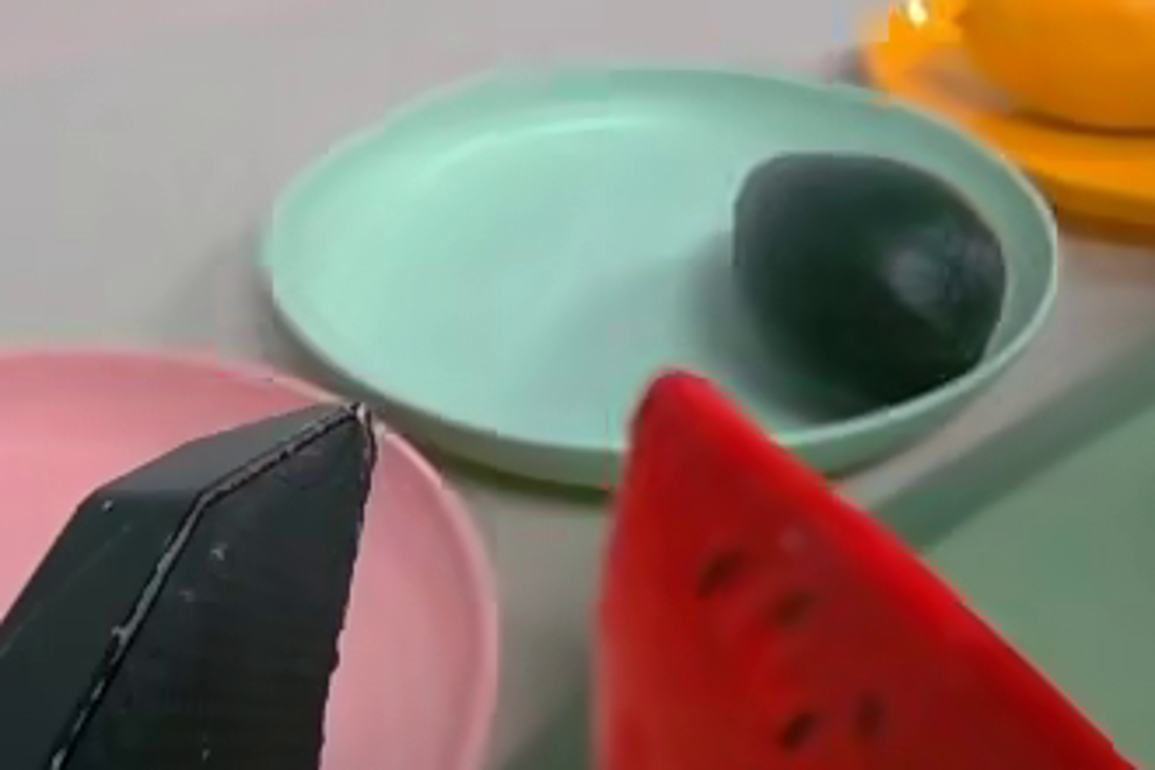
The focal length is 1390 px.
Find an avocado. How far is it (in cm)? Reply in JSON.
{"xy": [873, 271], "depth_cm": 29.1}
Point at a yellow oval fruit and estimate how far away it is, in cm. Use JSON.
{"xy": [1114, 33], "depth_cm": 41.0}
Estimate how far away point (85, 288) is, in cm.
35.2
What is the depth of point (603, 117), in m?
0.421
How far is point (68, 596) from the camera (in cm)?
6.8
